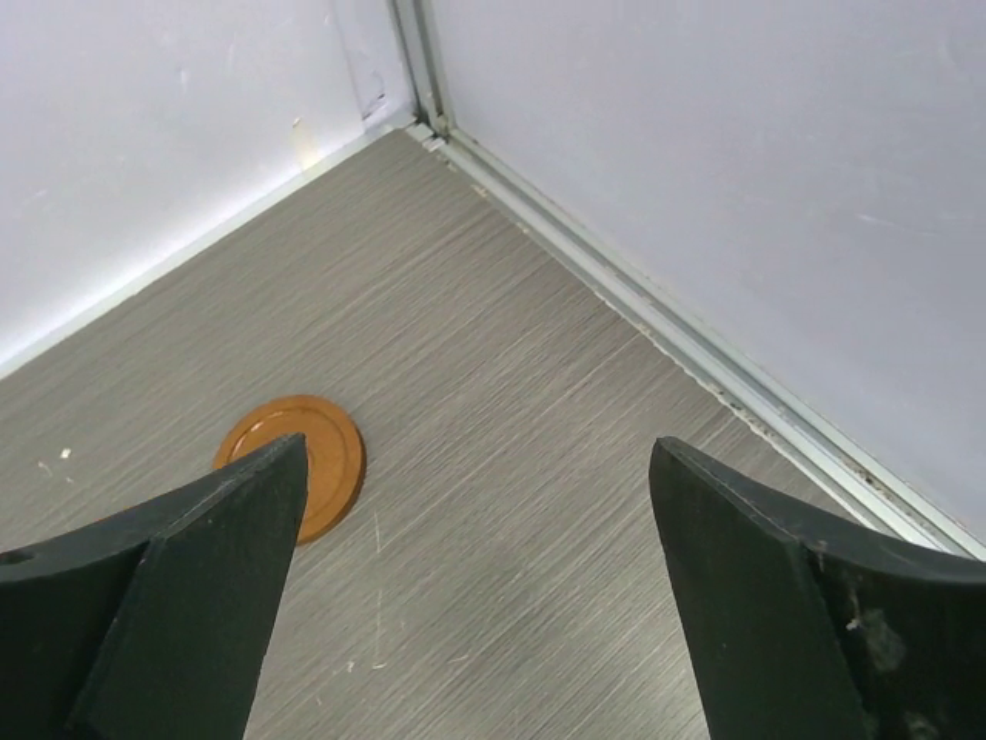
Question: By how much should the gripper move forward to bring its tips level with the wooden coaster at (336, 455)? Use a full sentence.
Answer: Along the gripper's pointing direction, the wooden coaster lies ahead of the fingertips by 14.4cm.

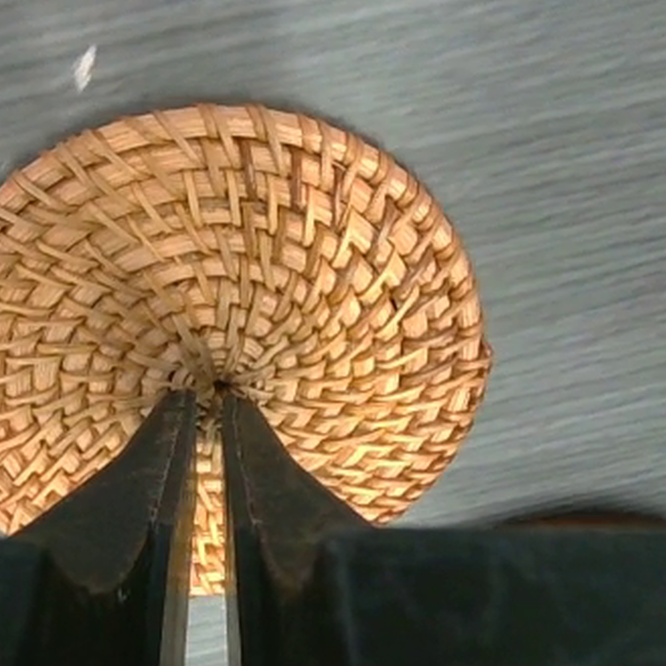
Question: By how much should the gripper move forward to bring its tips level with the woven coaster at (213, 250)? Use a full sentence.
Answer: Along the gripper's pointing direction, the woven coaster at (213, 250) lies ahead of the fingertips by 1.4cm.

